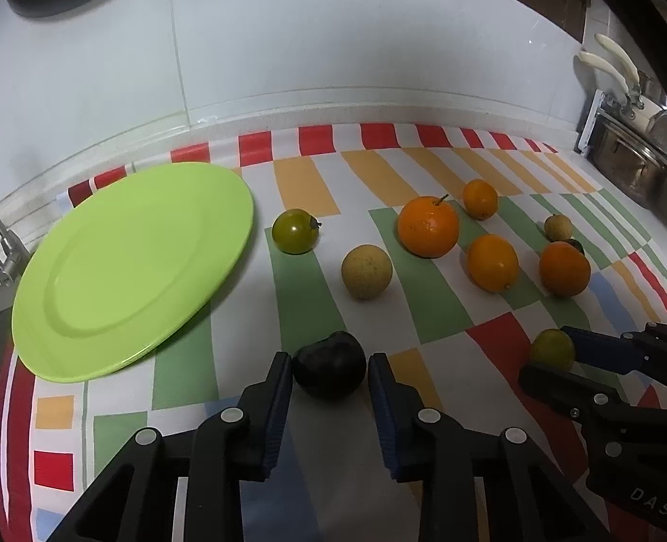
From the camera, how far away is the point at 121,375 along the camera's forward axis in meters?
0.120

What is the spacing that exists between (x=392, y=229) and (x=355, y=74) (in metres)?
0.206

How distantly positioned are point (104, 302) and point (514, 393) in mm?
247

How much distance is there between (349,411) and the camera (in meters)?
0.117

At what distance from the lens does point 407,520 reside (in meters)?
0.082

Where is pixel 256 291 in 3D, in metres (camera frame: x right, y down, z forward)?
(-0.044, 0.011, 0.162)

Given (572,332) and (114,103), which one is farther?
(114,103)

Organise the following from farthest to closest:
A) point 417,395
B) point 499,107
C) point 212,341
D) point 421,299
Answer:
point 499,107 > point 421,299 > point 212,341 > point 417,395

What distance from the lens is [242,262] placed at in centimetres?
17.7

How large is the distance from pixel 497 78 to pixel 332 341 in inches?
17.47

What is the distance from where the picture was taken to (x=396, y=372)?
130mm

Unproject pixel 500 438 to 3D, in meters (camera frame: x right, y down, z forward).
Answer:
(0.048, 0.047, 0.063)

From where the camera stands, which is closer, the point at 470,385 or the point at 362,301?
the point at 470,385

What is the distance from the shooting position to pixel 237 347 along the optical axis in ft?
0.449

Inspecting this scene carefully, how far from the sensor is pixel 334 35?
0.770ft

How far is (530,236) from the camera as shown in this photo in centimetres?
20.8

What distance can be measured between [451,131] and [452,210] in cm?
23.3

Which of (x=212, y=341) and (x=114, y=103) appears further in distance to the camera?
(x=114, y=103)

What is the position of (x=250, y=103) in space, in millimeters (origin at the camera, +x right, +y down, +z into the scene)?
(-87, -179, 265)

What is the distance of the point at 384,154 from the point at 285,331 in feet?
0.742

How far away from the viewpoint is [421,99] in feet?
1.032

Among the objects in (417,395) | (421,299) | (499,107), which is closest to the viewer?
(417,395)

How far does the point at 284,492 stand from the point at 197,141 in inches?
11.93
